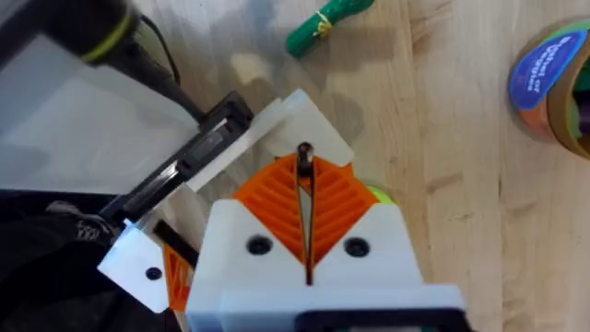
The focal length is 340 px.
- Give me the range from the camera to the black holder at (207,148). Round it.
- 7 inches
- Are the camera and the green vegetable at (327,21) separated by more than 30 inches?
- no
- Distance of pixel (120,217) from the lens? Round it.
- 8 inches
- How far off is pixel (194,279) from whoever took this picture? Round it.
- 5 inches
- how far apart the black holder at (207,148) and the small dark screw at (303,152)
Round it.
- 2 inches
